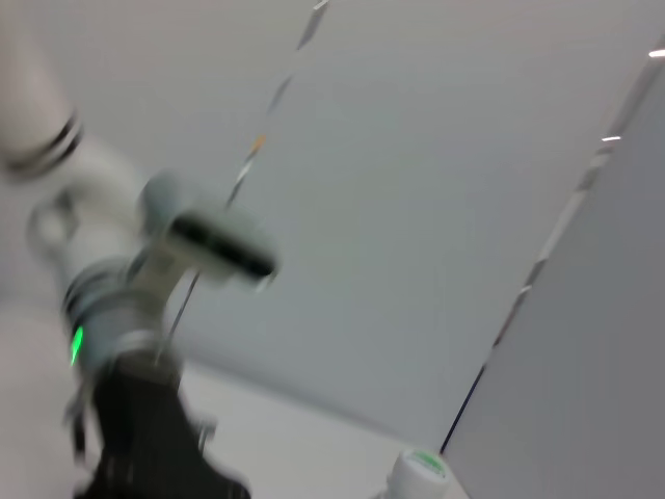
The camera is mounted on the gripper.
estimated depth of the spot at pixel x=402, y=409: 87 centimeters
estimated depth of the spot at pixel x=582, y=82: 79 centimeters
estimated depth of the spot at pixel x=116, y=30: 70 centimeters
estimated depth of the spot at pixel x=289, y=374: 84 centimeters
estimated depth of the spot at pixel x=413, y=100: 77 centimeters
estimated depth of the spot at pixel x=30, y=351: 65 centimeters
